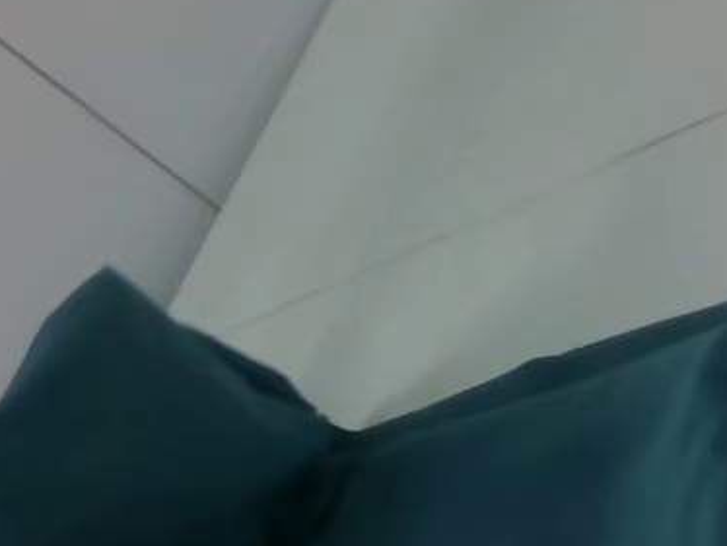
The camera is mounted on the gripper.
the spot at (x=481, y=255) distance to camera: 61.2 centimetres
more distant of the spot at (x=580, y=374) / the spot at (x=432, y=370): The spot at (x=432, y=370)
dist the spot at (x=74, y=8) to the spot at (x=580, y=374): 77.2 centimetres
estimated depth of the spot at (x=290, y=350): 74.1 centimetres
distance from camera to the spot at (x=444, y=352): 57.8 centimetres
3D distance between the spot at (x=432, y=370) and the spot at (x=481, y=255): 7.3 centimetres
